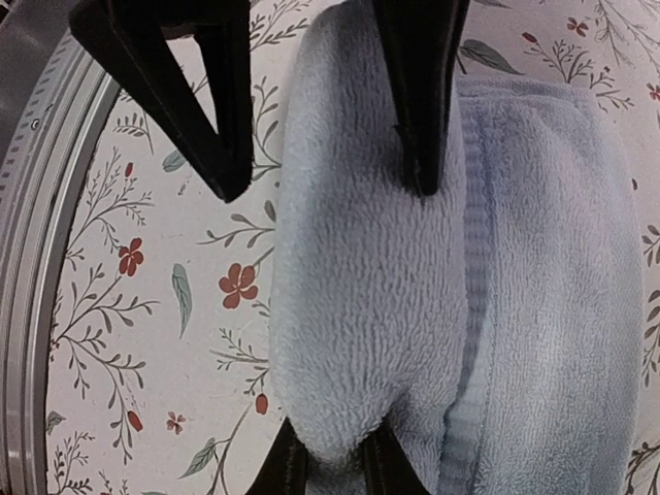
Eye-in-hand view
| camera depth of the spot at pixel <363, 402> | 0.07 metres |
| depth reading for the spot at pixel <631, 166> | 0.11 metres |
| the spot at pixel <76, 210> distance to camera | 0.17 metres |
